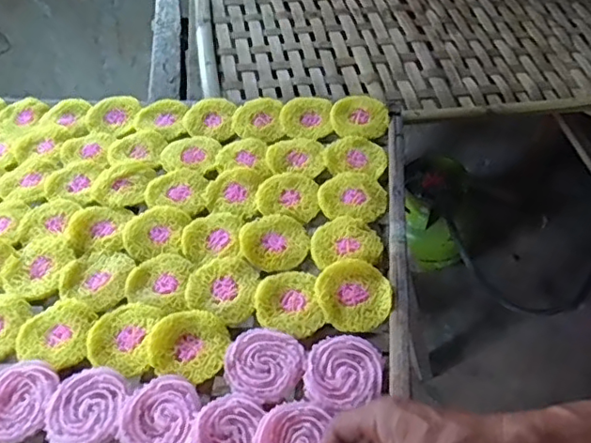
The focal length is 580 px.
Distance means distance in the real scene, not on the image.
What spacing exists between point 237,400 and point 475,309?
116.5 cm

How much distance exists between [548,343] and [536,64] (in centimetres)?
76.8

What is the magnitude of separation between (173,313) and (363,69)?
54.5 centimetres

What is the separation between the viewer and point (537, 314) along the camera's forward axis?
4.780 feet

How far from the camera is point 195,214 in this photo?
68.6 cm

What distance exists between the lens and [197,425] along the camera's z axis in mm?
501

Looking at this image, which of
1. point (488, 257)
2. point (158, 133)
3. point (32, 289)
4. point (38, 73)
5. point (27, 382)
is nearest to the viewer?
point (27, 382)

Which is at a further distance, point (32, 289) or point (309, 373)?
point (32, 289)

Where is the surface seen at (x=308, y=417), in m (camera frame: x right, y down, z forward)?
(0.012, 0.172, 0.515)

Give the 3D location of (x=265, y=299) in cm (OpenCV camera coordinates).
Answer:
(-3.0, 8.0, 59.3)

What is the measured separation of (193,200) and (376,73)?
414mm

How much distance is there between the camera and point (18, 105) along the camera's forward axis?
33.20 inches

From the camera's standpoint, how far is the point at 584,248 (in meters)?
1.604

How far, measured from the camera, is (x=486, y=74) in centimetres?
95.8

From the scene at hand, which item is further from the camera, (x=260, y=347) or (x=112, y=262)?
(x=112, y=262)

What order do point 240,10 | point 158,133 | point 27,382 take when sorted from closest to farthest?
point 27,382 → point 158,133 → point 240,10

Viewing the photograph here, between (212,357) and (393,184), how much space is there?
0.292 meters

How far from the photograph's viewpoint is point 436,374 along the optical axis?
1.419 m

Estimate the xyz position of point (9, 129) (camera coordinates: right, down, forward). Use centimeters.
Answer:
(-40.0, -13.0, 81.9)

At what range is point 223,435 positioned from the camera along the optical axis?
502mm

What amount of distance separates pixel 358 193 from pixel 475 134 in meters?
1.063

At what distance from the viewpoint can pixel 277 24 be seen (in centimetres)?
101.4

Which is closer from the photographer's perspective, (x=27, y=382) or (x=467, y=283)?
(x=27, y=382)
